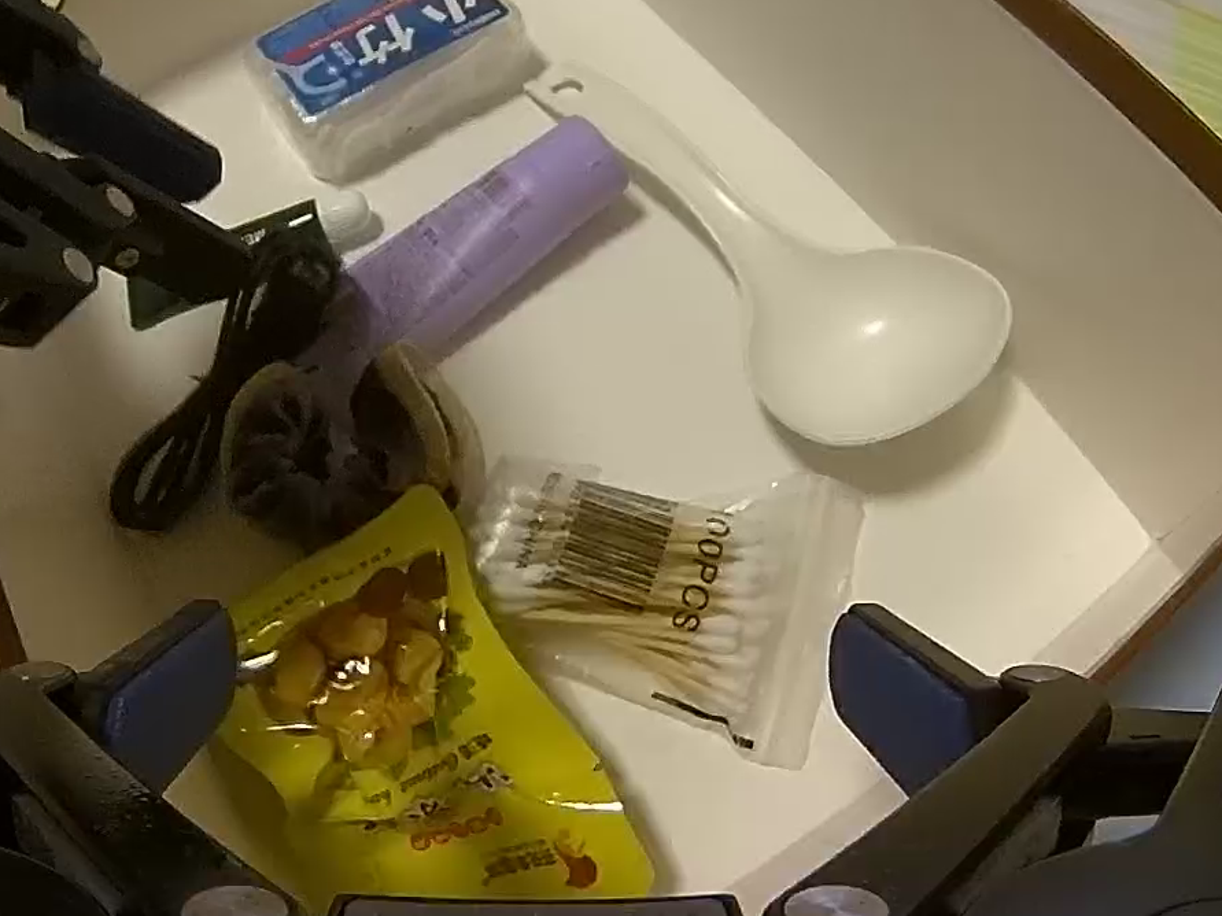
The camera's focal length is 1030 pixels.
**Question:** With the camera turning leftward, would whatever is at the centre of the current view leave the shot later or earlier than the purple tube?
**Answer:** earlier

**Question:** Sweeping your gaze down the frame from its upper edge, which would you notice first, the purple tube or the yellow snack packet located at column 417, row 761?
**Answer:** the purple tube

**Question:** If this photo were printed and then turned round through a full circle, which side would the purple tube be on, right or left?
**Answer:** left

